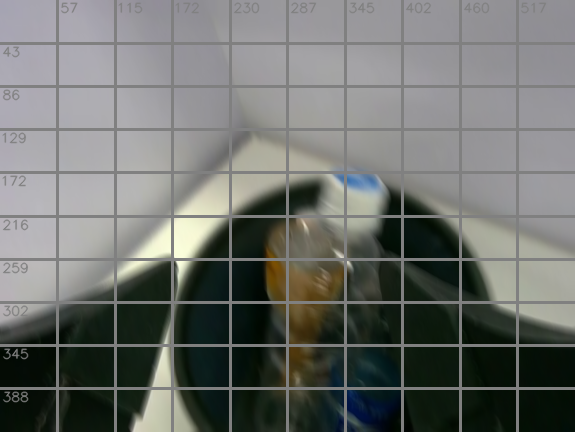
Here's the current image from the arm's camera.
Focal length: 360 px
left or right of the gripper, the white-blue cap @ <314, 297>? I'm going with right.
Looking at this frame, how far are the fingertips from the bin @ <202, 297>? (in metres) I estimate 0.126 meters.
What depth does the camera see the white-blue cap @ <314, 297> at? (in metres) That's 0.251 meters.
